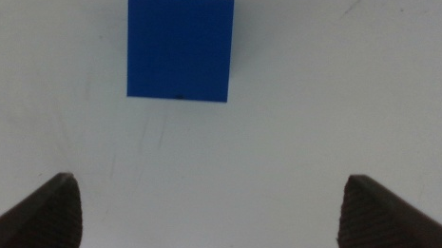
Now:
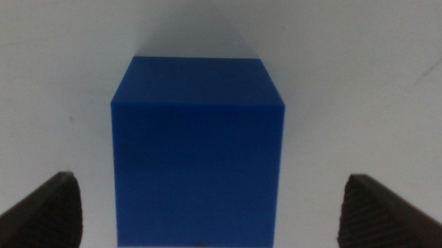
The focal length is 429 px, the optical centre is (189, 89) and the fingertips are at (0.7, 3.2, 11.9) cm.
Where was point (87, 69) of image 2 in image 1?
[114, 1]
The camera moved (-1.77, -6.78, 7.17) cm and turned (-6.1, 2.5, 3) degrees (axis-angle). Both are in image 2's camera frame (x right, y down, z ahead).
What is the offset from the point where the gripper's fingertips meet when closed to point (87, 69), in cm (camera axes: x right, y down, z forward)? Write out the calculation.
Match in image 1: (114, 1)
Lens distortion: small
Corrected for the turn = (114, 1) rotated by (6.1, -2.5, -3) degrees = (86, -44)
Disparity in y = -44 - 69 = -113 px
Pixels from centre = -44 - 89 = -133 px
Depth = (focal length · move down - pixels from centre · move ahead) / disparity = (429 · (-6.78) - (-133) · 7.17) / (-113) = (-2908.62 - (-953.61)) / (-113) = -1955.01 / (-113) = 17.3 cm
Right of the camera = (x - centre x) · depth / focal length = (87 - 189) · 17.3 / 429 = -4.1 cm
Down from the camera = (y - centre y) · depth / focal length = (69 - 89) · 17.3 / 429 = -0.8 cm
From the fingertips = (right, down, depth) - fingertips = (-4.1, -0.8, 17.3) - (0.7, 3.2, 11.9) = (-4.8, -4.0, 5.4) cm
Is that point where the fingertips would close? no
